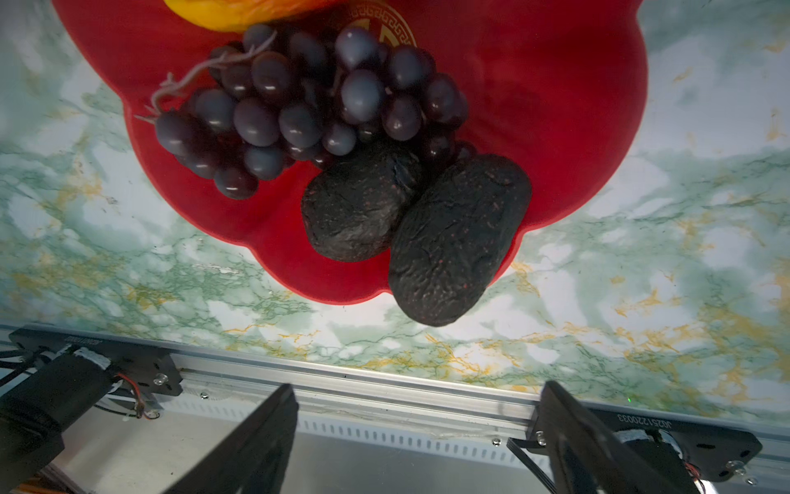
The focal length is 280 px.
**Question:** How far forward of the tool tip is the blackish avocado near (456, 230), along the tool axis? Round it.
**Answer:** 5 cm

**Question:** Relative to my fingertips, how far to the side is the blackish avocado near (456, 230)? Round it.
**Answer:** Right 2 cm

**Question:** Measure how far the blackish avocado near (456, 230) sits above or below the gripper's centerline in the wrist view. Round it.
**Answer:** Up 4 cm

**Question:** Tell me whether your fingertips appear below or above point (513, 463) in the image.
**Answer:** Above

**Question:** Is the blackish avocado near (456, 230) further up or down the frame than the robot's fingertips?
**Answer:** Up

